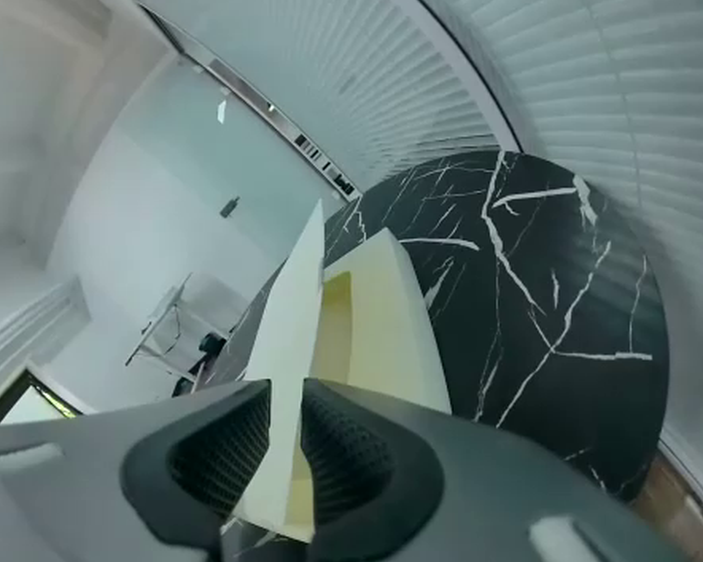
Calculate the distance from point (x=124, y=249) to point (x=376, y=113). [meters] roughly 2.58 metres
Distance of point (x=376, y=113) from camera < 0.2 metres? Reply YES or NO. NO
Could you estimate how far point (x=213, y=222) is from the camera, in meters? roughly 1.87 metres
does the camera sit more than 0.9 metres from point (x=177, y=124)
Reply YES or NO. YES
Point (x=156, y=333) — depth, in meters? roughly 2.19 metres
